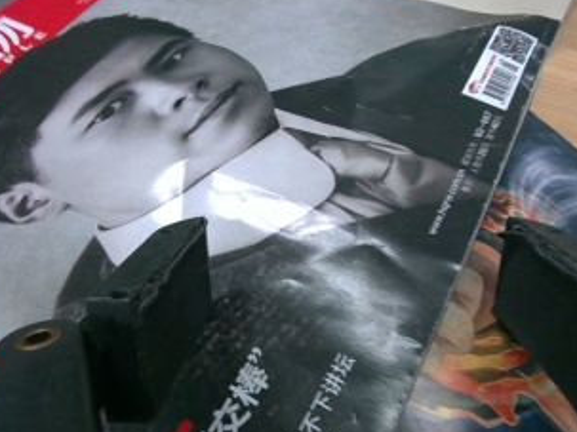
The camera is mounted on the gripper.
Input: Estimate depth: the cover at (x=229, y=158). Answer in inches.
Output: About 4.9 inches.
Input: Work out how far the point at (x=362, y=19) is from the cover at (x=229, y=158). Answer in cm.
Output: ~8.8 centimetres
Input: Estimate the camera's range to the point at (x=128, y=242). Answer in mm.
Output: 111 millimetres or so.
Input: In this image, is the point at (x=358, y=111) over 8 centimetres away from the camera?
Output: Yes
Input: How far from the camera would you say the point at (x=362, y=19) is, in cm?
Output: About 16.5 centimetres from the camera.
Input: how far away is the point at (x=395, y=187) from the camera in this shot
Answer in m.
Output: That's 0.125 metres.
